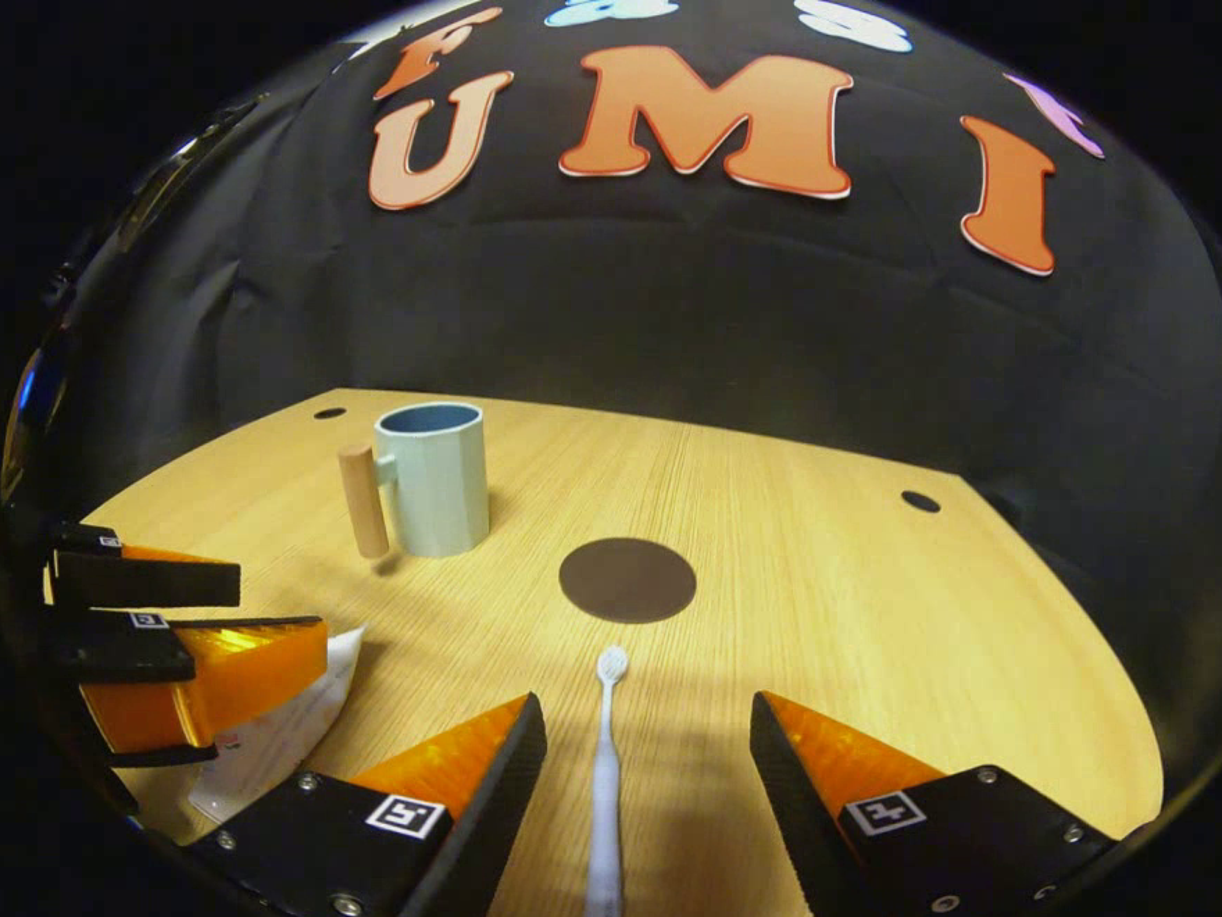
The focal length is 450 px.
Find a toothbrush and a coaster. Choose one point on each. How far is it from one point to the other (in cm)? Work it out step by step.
Toothbrush: at (606, 794), depth ≈ 13.7 cm
Coaster: at (626, 581), depth ≈ 26.0 cm
Offset in the image plane ≈ 7.5 cm
Depth offset = 26.0 − 13.7 = 12.3 cm
Distance = √(offset in the image plane² + depth offset²) = √(7.5² + 12.3²) = 14.4 cm
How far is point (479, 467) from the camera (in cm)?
25.4
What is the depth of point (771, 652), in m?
0.22
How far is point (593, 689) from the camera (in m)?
0.19
